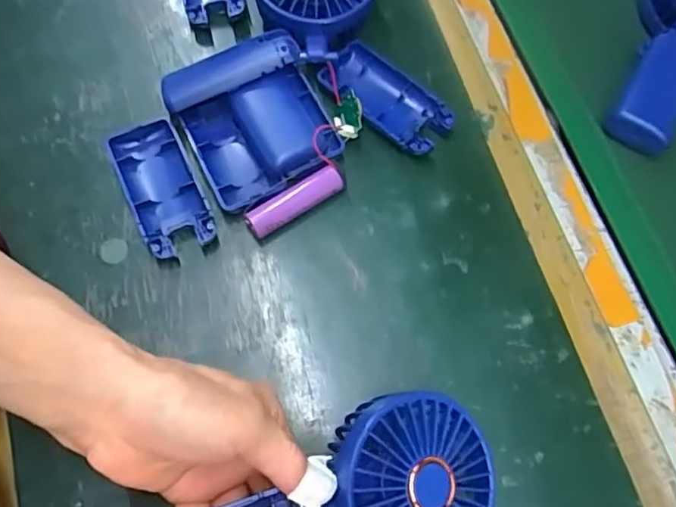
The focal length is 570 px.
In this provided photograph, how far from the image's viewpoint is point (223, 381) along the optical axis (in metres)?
0.253

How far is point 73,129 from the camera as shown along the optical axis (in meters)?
0.387

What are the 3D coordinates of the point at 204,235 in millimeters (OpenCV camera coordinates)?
(-83, -11, 353)

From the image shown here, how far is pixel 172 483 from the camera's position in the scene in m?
0.266

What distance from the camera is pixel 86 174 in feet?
1.233

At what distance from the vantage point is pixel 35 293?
26.1 centimetres

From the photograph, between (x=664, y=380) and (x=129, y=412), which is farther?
(x=664, y=380)

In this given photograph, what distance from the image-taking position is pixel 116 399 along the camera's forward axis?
0.764ft

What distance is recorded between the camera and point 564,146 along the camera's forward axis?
40.5cm

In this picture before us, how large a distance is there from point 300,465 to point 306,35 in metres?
0.277

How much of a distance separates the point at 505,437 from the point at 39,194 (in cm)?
32.9

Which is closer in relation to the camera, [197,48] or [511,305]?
[511,305]

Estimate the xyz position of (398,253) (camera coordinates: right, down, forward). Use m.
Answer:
(0.039, 0.000, 0.369)

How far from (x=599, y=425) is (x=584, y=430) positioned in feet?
0.033

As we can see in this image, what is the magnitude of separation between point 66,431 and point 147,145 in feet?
0.664

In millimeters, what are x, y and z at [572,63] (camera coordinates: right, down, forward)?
(397, -321, 971)

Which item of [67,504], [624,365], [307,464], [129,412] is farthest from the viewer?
[624,365]

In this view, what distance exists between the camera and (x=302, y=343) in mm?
346

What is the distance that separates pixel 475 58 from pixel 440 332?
20.6 cm

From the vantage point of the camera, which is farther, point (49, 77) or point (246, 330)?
point (49, 77)

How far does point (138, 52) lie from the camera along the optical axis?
0.410 metres

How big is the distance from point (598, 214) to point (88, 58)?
0.373 m

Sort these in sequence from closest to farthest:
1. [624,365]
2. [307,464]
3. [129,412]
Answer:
[129,412] < [307,464] < [624,365]
